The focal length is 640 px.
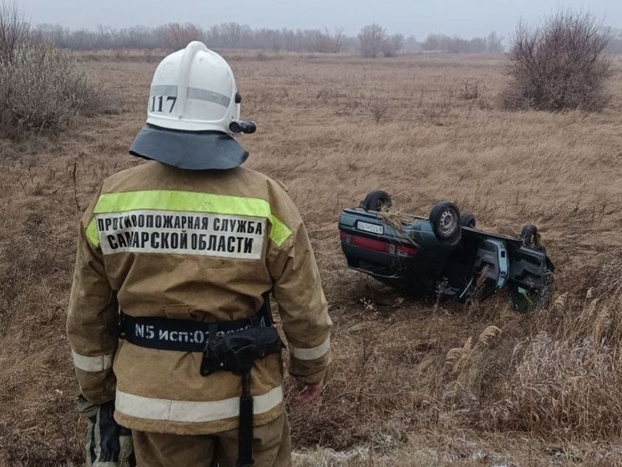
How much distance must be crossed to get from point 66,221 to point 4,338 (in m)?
3.44

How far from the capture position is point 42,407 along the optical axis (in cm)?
371

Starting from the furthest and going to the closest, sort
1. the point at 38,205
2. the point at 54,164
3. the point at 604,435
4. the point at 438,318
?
the point at 54,164
the point at 38,205
the point at 438,318
the point at 604,435

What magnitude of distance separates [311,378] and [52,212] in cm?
674

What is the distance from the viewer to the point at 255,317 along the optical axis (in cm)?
203

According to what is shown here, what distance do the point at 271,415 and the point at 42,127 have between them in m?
11.8

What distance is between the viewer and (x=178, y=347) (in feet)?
6.27

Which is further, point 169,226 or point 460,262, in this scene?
point 460,262

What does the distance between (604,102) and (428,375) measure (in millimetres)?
16408

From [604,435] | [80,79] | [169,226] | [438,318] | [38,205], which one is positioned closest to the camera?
[169,226]

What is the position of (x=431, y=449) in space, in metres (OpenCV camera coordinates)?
(0.57, 1.02, 3.02)

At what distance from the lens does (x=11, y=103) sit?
1222 cm

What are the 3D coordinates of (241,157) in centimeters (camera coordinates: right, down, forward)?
(-20, -22, 187)

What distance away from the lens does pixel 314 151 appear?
11609mm

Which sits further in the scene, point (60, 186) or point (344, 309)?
point (60, 186)

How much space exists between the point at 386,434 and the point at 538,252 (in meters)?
2.31

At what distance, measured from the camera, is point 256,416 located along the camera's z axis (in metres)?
1.96

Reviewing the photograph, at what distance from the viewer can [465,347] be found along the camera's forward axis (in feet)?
12.2

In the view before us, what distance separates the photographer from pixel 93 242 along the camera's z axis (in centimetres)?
192

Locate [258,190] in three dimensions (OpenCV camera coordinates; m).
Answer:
(-0.16, -0.13, 1.89)

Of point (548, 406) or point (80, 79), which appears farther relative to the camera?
point (80, 79)

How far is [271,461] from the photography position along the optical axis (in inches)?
81.5

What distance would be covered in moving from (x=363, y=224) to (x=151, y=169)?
3.07 meters
